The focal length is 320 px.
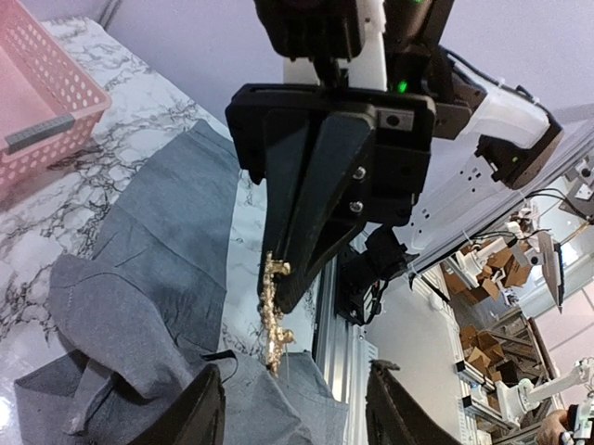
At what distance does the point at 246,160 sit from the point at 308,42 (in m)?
0.070

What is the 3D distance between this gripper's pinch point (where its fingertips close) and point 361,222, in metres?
0.085

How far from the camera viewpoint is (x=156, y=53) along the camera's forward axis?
1.968 feet

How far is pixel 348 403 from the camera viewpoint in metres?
0.401

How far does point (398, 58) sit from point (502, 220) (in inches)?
26.75

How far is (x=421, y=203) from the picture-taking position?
18.80 inches

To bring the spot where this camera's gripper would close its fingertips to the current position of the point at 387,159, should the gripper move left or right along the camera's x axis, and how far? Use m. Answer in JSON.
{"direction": "right", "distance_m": 0.043}

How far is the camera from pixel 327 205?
0.111 meters

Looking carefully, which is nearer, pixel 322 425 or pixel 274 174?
pixel 274 174

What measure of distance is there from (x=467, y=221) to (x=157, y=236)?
0.694 m

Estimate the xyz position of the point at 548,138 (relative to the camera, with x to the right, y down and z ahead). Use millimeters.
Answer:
(324, -101, 307)

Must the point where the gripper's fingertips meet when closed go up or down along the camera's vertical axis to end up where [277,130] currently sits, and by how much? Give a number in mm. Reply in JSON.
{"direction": "up", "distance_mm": 88}

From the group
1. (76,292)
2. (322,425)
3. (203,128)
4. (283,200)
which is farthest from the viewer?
(203,128)

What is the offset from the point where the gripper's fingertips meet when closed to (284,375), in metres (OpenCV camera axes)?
(-0.012, 0.129, 0.242)

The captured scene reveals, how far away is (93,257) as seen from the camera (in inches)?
10.61

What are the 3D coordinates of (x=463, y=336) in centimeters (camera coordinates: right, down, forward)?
(162.7, 115.5, 260.7)

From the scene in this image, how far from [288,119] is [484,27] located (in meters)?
0.614

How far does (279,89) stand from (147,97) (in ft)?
1.453

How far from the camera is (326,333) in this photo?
18.25 inches

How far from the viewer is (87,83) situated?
0.957 ft

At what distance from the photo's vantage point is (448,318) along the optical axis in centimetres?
87.5

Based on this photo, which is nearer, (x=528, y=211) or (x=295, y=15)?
(x=295, y=15)

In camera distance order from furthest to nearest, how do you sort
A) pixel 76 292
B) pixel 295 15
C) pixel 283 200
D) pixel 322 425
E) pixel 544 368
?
1. pixel 544 368
2. pixel 322 425
3. pixel 76 292
4. pixel 283 200
5. pixel 295 15

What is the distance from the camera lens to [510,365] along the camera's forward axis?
2.383m

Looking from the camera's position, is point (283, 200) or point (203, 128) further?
point (203, 128)

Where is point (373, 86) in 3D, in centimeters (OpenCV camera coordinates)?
(3.7, -6.1, 13.7)

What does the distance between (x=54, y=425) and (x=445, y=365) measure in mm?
797
